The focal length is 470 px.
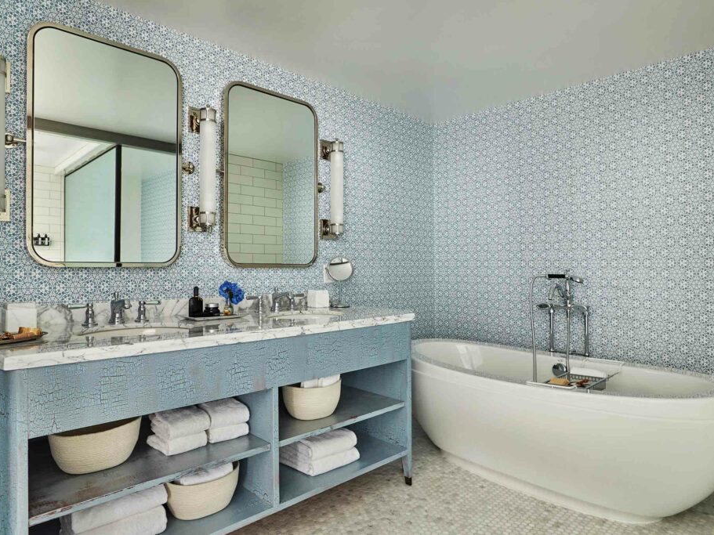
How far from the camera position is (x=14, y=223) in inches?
74.2

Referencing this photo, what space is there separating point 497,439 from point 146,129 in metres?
2.32

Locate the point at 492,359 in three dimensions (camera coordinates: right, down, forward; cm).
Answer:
(93, 63, 324)

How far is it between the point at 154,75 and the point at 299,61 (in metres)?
0.84

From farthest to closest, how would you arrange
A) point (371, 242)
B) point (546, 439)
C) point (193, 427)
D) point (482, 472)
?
point (371, 242)
point (482, 472)
point (546, 439)
point (193, 427)

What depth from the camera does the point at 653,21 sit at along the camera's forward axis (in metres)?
2.34

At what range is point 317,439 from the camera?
2306 millimetres

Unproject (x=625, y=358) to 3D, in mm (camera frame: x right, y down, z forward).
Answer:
(1652, 560, 2916)

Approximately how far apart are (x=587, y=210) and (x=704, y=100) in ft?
2.76

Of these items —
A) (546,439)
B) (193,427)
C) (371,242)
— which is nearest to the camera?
(193,427)

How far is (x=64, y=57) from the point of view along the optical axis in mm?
2016

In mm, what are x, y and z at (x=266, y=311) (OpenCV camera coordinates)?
(-498, 240, 2587)

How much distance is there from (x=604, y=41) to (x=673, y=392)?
1.90 meters

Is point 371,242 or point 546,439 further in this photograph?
point 371,242

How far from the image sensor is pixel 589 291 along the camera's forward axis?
307cm

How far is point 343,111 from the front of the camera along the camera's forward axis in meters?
3.19

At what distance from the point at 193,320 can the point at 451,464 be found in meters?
1.71

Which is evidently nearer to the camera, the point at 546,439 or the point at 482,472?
the point at 546,439

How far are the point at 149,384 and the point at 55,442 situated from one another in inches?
14.9

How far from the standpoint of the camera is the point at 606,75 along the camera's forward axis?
2985mm

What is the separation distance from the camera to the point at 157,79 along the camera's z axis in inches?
90.3

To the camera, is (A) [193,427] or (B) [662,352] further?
(B) [662,352]

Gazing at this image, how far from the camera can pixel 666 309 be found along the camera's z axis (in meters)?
2.77
